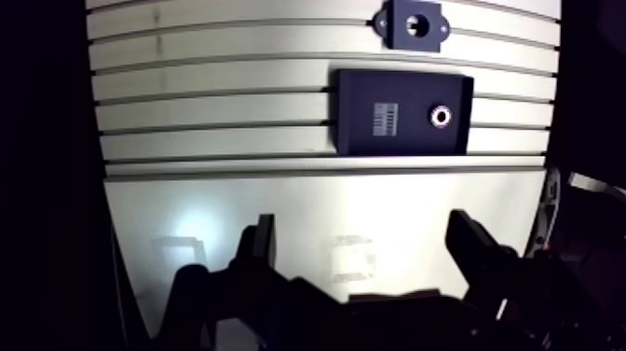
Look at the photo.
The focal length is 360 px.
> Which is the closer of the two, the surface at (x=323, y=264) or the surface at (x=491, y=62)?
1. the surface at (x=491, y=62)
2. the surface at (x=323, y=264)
1.
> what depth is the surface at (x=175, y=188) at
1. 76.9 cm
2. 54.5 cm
2.
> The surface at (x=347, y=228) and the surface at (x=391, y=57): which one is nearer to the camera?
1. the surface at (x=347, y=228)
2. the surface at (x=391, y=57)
2.
